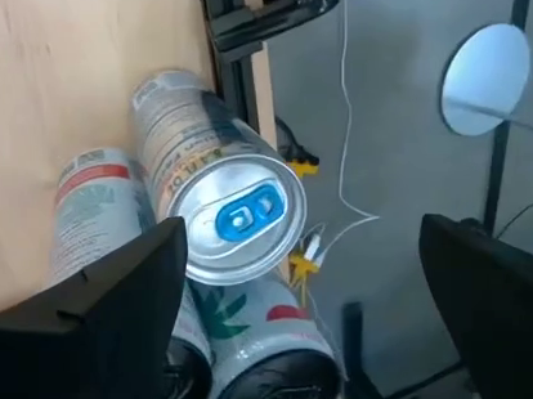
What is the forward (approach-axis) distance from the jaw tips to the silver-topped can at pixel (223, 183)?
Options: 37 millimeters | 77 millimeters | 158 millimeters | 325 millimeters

37 millimeters

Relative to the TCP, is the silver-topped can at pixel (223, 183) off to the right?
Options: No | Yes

No

